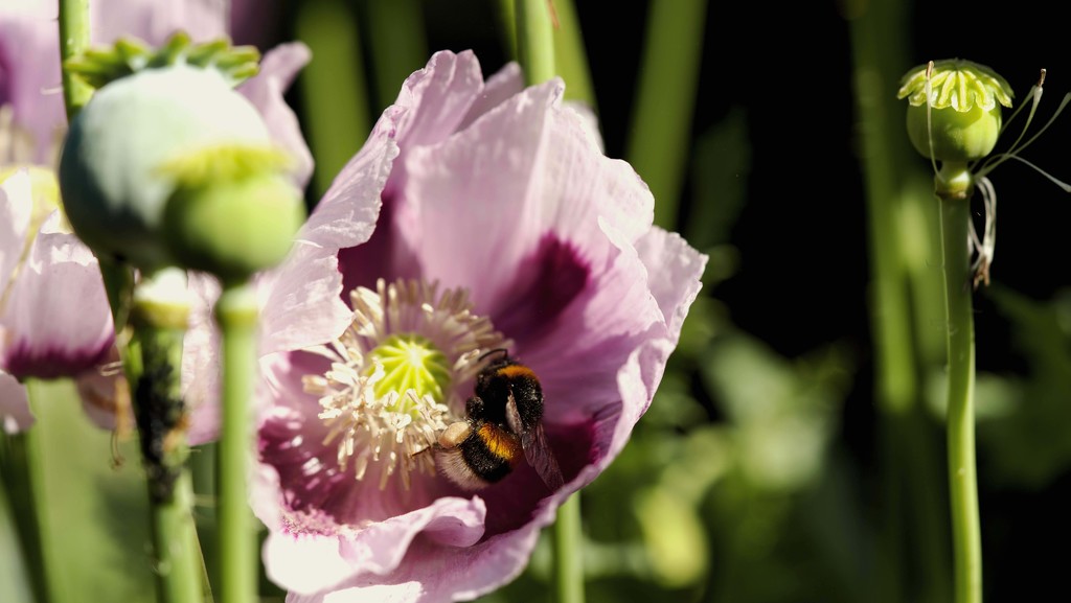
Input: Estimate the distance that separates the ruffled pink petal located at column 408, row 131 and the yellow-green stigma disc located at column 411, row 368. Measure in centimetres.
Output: 4.5 centimeters.
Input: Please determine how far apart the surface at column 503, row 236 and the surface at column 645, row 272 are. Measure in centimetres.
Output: 4.8 centimeters.
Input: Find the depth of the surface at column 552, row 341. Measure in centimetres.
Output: 38.7 centimeters.
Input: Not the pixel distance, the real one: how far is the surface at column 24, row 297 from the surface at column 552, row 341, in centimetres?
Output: 9.1 centimeters.
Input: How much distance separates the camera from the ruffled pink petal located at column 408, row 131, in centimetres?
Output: 36.5 centimeters.
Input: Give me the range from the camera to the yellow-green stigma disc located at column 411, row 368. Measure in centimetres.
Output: 38.8 centimeters.
